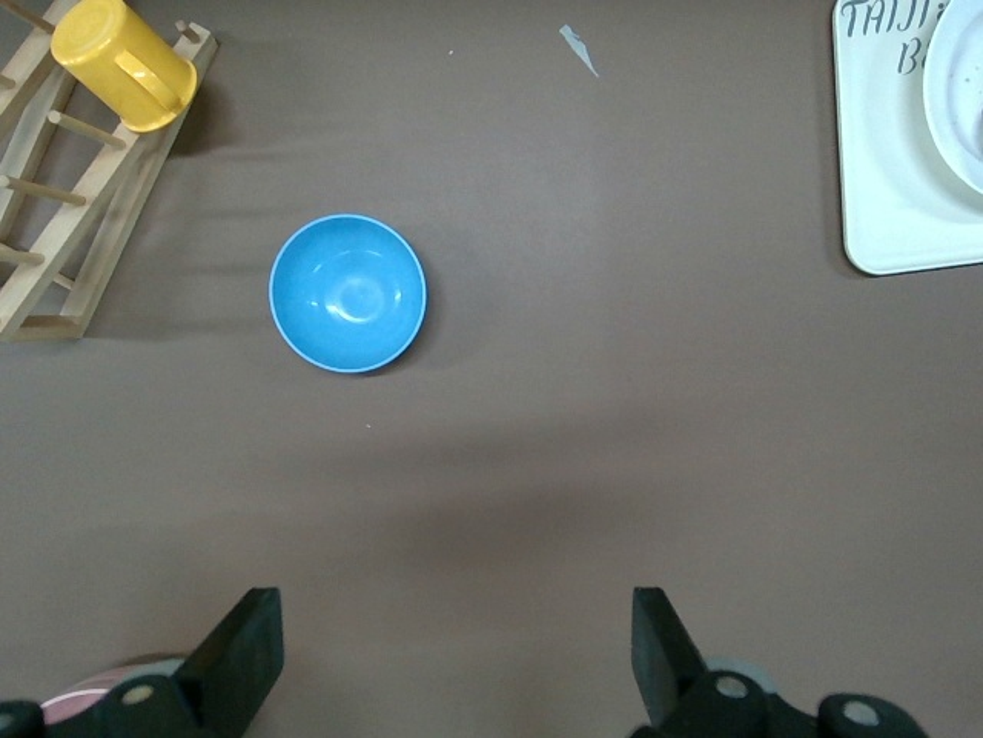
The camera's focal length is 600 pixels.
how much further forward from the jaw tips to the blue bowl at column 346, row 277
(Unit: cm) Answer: 39.4 centimetres
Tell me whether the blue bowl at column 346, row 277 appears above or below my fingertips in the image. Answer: above
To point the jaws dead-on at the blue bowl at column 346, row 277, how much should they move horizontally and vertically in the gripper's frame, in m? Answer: left 0.128 metres and up 0.118 metres
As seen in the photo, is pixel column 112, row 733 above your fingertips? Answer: no
